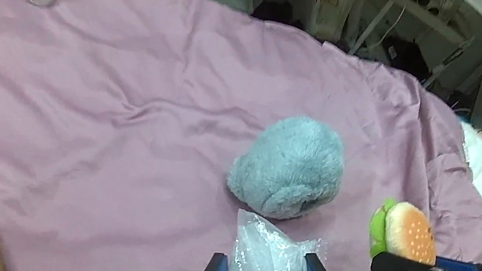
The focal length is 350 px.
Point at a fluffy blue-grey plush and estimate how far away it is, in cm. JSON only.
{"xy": [289, 172], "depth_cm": 25.8}
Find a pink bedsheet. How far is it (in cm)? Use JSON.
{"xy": [95, 119], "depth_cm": 28.8}
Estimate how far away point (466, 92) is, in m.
1.13
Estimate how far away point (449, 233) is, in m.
0.41
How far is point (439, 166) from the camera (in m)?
0.47
